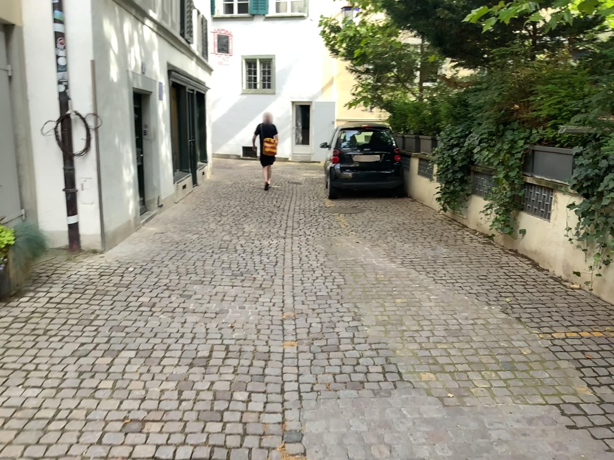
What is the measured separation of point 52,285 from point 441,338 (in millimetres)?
3322

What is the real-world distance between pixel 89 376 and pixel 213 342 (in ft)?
2.71

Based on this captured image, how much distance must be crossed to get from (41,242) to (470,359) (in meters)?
3.60

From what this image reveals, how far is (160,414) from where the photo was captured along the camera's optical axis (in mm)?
2623

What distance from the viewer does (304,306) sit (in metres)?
4.24

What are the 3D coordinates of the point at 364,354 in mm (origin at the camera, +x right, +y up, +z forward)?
(409, -813, 3357)

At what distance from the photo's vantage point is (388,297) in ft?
14.6

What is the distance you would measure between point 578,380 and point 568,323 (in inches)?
37.6

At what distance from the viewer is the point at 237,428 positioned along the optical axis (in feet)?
8.28

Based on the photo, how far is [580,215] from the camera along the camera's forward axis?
442 cm

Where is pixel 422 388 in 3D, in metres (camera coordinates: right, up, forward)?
(0.69, -0.90, 2.93)

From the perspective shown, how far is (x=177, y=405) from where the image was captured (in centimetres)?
272

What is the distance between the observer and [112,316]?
3900 mm

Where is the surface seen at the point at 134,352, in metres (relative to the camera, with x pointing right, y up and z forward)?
(-1.08, -0.79, 3.32)

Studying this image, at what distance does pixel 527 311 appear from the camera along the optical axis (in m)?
4.10

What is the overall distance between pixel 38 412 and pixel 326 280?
287cm

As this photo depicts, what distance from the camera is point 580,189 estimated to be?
14.6ft

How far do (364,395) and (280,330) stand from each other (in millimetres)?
1035
